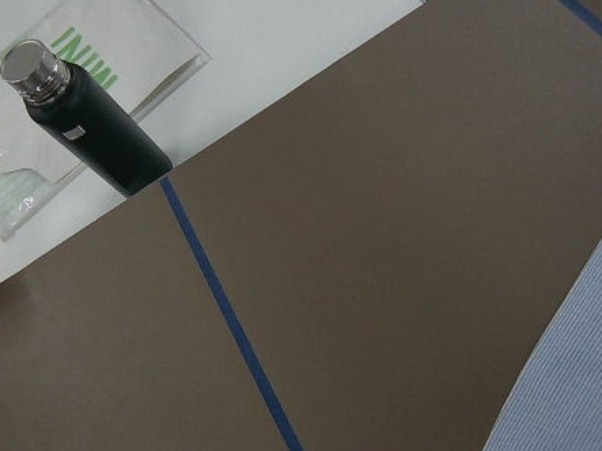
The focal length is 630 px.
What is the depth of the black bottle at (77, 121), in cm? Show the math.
True size ~ 6.6 cm
Edge pixels: (59, 140), (106, 93)
Size in pixels = sqrt((106 - 59)**2 + (140 - 93)**2) = 66 px
Distance = focal length * true size / size in pixels = 630 * 6.6 / 66 = 63.0 cm
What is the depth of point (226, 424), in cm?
50.9
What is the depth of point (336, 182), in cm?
56.4
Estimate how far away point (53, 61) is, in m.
0.583
